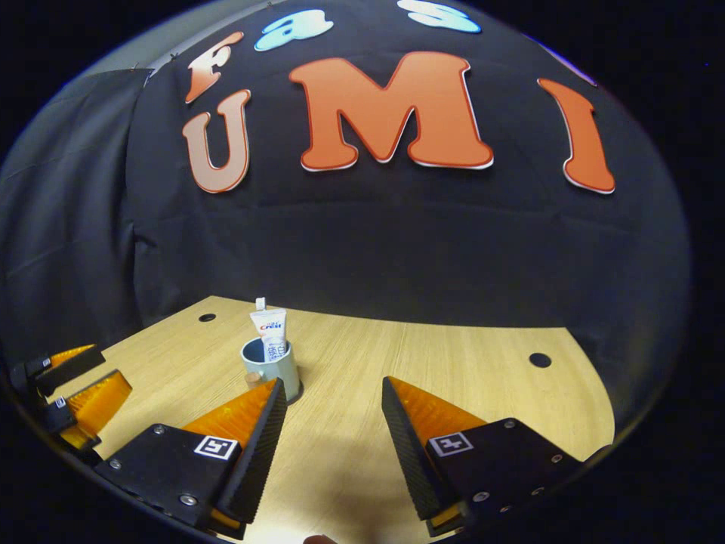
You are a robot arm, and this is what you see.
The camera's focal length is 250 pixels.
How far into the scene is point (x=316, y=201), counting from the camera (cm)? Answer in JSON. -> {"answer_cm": 44.7}
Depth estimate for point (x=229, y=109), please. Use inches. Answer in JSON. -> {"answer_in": 14.8}
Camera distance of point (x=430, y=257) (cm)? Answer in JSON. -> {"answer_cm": 44.1}
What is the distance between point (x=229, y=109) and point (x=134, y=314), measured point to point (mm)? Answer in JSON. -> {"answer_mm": 826}
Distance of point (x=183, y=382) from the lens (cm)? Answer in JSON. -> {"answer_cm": 32.6}
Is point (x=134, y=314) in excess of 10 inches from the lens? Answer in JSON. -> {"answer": true}
